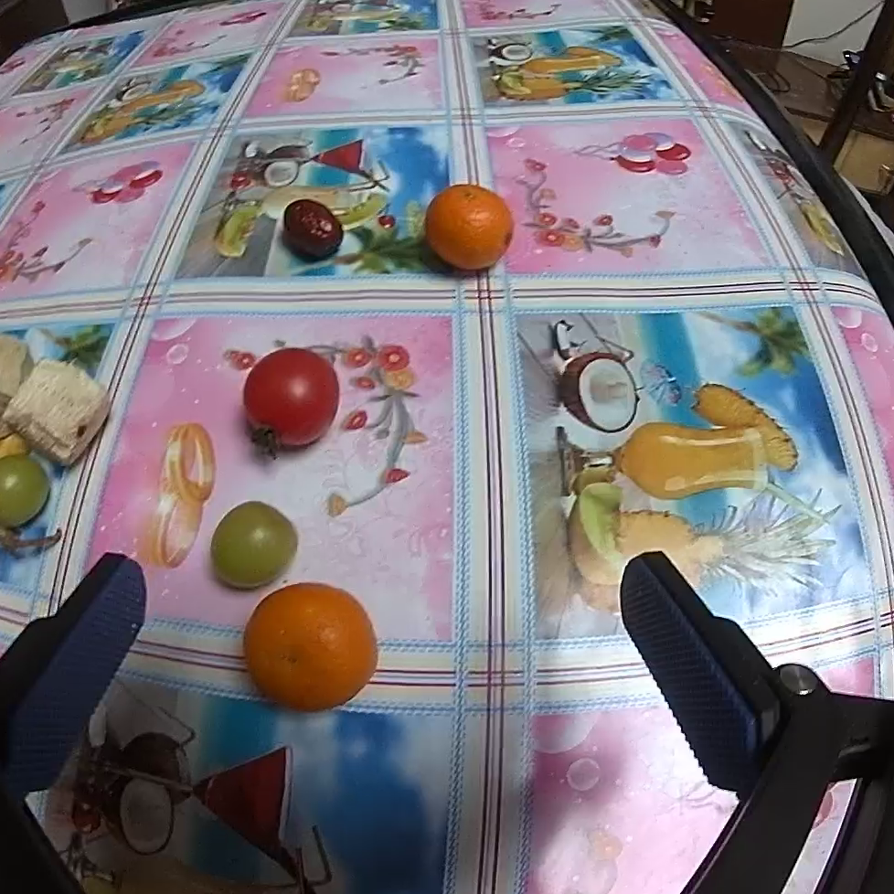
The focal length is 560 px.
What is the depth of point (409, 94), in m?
0.31
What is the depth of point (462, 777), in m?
0.13
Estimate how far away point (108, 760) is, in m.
0.13
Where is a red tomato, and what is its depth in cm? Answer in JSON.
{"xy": [293, 385], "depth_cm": 17.2}
